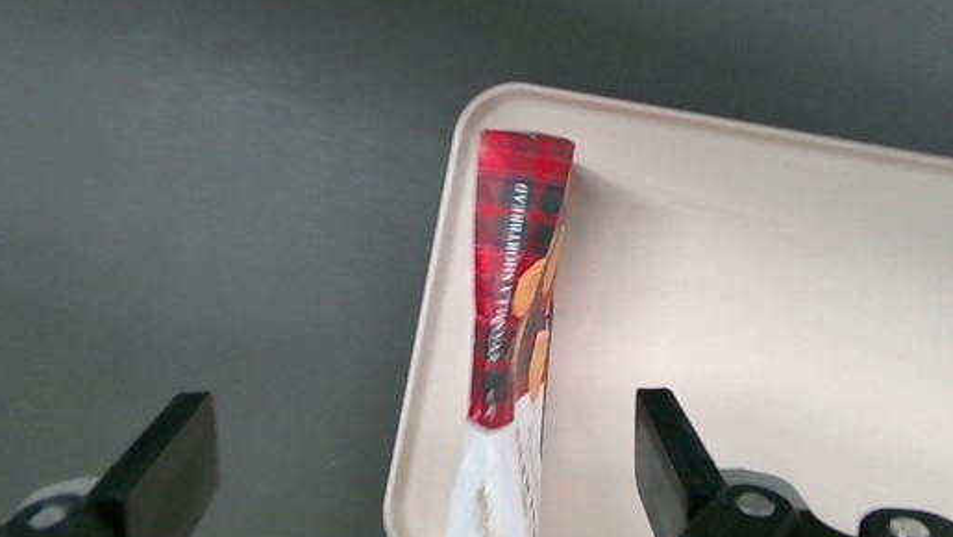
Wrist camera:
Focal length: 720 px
Q: How far are the fingers' ends from the red cookie box at pixel (509, 326)?
a. 27 cm
b. 6 cm
c. 3 cm
d. 13 cm
A: d
